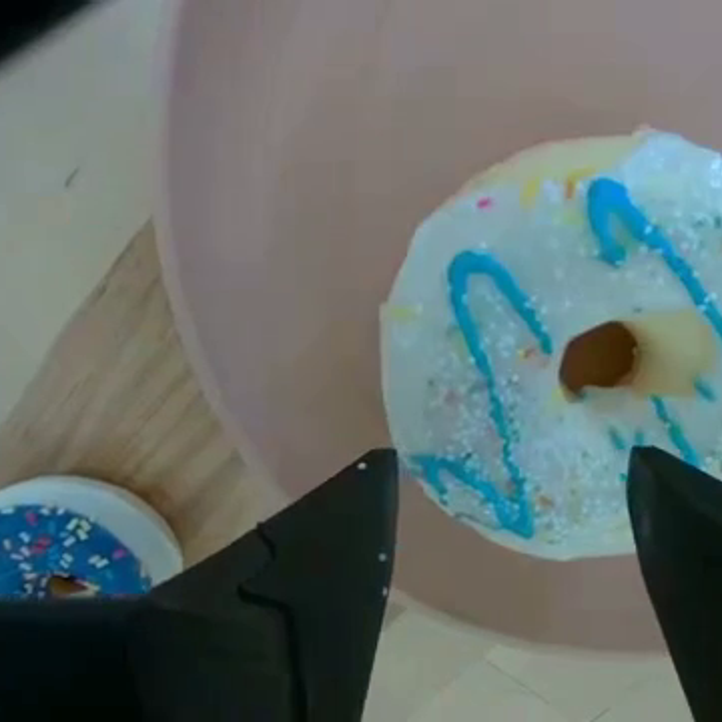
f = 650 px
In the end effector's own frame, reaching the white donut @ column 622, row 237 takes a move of 0.015 m to the right, 0.040 m up and 0.006 m forward.
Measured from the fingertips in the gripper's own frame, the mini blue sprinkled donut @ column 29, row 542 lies 0.104 m to the left, 0.028 m down and 0.022 m forward.
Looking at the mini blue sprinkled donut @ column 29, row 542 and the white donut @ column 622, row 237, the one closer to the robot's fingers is the white donut.
